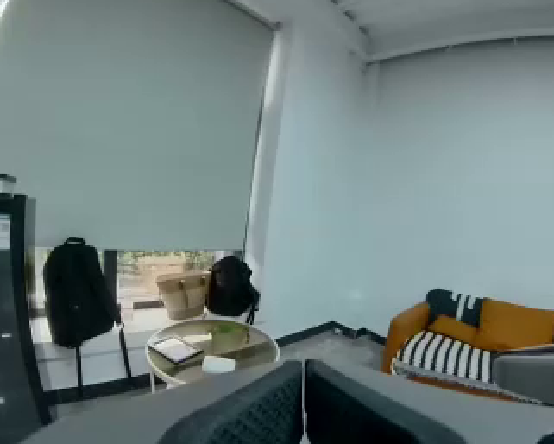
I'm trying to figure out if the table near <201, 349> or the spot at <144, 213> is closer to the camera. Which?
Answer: the table near <201, 349>
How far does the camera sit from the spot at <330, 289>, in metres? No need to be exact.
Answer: about 2.54 metres
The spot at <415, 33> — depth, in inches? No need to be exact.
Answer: about 83 inches
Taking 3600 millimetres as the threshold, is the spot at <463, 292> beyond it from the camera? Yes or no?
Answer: no
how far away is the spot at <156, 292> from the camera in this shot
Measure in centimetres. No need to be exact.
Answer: about 186 centimetres
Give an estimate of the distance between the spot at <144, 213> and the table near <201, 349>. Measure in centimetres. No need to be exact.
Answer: about 94 centimetres
